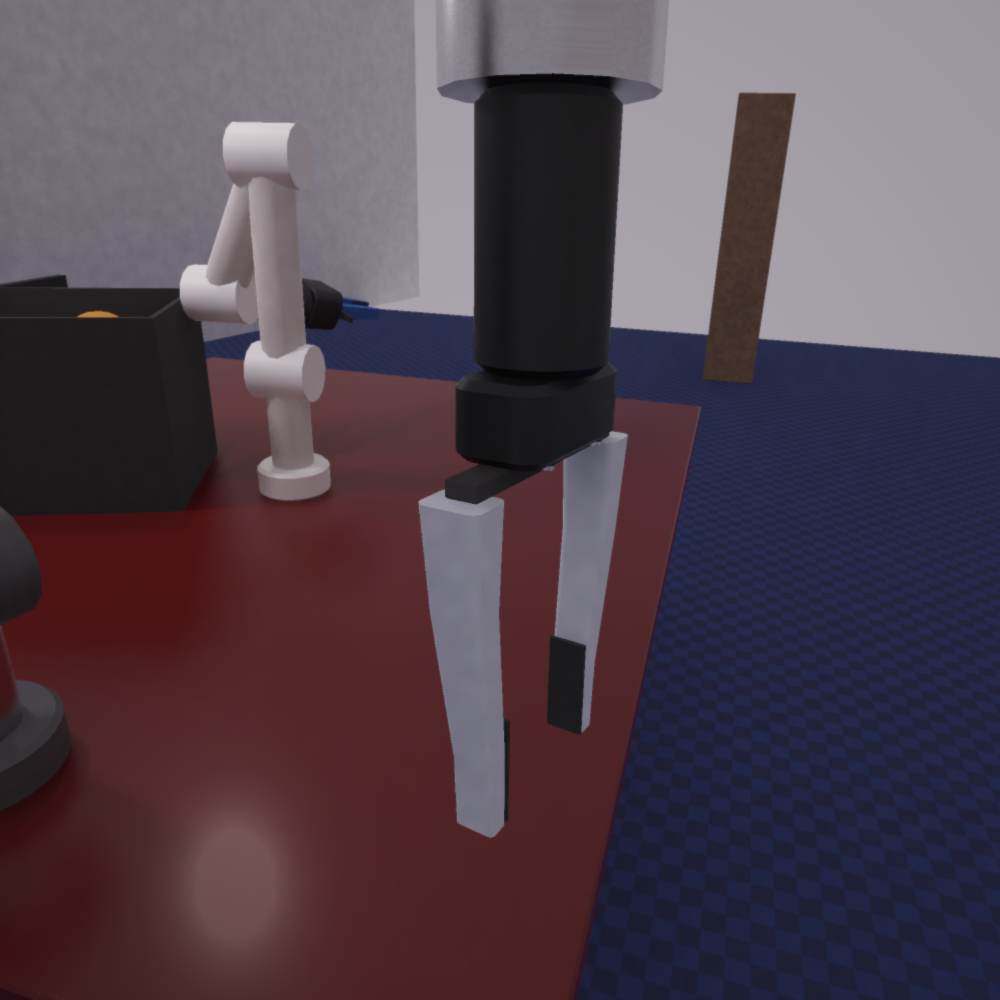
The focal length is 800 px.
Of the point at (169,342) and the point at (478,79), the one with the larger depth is the point at (169,342).
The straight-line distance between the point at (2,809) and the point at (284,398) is 52 cm.
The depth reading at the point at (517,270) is 22 cm.
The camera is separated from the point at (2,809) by 49 cm.
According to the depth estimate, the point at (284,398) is 91 cm from the camera.
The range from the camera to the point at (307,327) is 105 cm.
